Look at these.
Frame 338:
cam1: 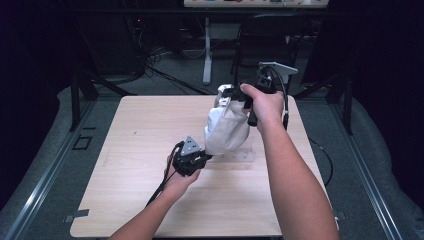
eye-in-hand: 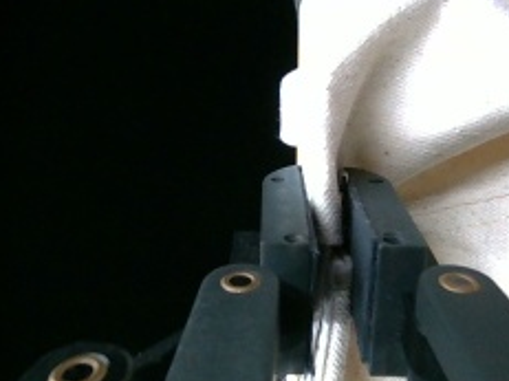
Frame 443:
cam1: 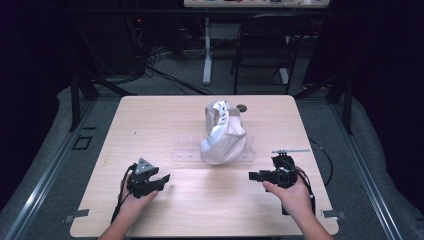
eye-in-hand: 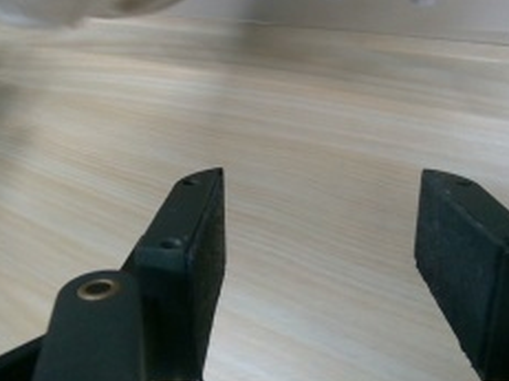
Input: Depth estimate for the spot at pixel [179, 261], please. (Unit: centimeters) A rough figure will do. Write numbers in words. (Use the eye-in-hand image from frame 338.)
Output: one hundred thirty centimetres
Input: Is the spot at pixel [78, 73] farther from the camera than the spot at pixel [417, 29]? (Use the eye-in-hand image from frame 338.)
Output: yes
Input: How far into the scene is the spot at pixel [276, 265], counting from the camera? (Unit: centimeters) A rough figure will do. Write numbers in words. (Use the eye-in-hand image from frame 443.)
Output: twenty-one centimetres
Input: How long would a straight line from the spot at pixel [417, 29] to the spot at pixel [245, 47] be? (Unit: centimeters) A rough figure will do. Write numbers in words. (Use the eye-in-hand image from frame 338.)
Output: one hundred thirty-eight centimetres
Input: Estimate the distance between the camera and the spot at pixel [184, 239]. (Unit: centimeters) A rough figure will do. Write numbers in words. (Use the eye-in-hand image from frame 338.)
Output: one hundred thirty-one centimetres
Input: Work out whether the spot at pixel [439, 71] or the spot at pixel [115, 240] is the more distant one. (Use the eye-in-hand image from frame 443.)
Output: the spot at pixel [115, 240]
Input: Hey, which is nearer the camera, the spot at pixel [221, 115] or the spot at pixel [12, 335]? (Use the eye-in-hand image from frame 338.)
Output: the spot at pixel [12, 335]
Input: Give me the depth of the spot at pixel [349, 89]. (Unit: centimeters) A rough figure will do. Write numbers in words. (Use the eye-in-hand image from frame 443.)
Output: twenty-two centimetres
